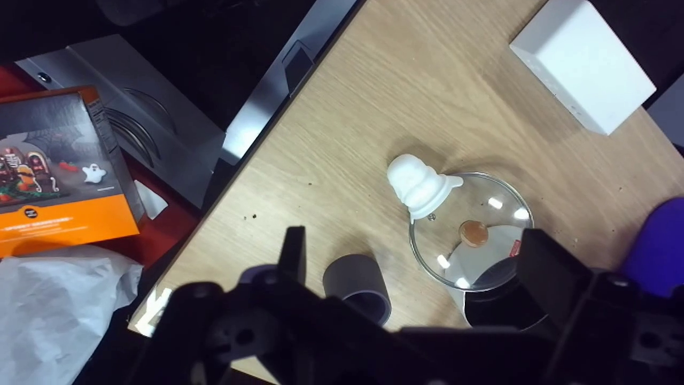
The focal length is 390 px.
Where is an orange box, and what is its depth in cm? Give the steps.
Location: (70, 199)
Endpoints: (47, 91), (74, 245)
Size in the image = sqrt((74 - 47)^2 + (245 - 91)^2) = 156 px
Real size ≈ 26.9 cm
Depth = focal length * real size / size in the image = 390 * 26.9 / 156 = 67.2 cm
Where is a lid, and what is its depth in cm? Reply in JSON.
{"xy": [466, 237], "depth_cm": 52.3}
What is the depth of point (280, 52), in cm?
116.7
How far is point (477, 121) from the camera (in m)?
0.55
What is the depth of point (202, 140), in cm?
104.3
